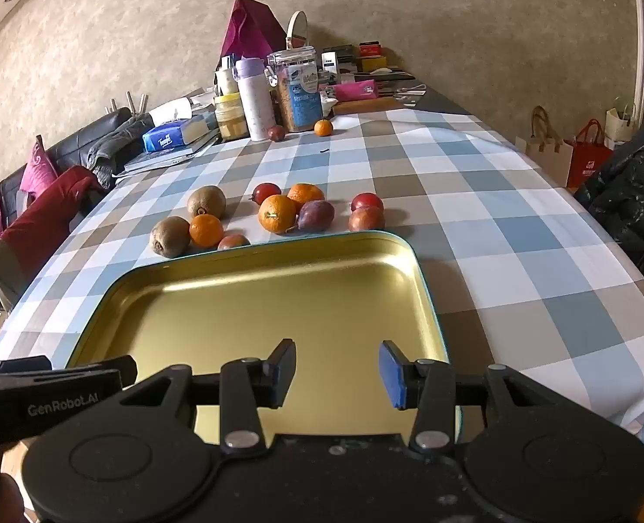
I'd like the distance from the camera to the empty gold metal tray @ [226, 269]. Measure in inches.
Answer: Approximately 12.1 in
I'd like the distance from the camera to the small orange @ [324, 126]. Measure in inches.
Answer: Approximately 24.0 in
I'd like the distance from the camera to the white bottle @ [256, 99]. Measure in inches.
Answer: Approximately 24.5 in
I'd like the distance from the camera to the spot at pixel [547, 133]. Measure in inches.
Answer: Approximately 62.2 in
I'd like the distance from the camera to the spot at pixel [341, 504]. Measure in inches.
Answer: Approximately 1.6 in
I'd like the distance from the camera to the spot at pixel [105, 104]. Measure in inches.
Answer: Approximately 63.7 in
